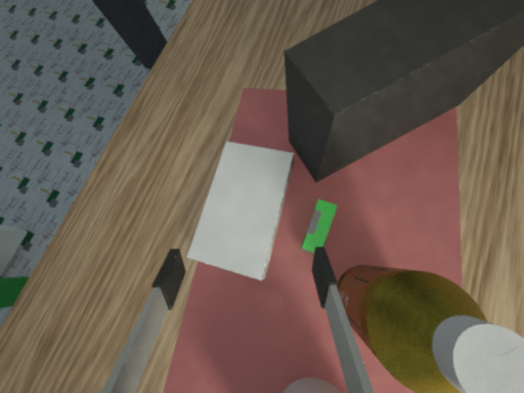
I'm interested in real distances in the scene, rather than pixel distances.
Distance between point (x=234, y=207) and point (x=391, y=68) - 0.18 metres
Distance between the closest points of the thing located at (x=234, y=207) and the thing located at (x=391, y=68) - 0.01 metres
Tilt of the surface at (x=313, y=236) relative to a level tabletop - 0°
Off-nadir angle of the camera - 18°
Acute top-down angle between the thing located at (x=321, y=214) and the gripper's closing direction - 67°
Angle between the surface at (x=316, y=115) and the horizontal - 90°
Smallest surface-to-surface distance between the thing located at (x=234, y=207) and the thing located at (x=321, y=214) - 0.03 metres
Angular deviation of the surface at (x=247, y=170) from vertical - 90°
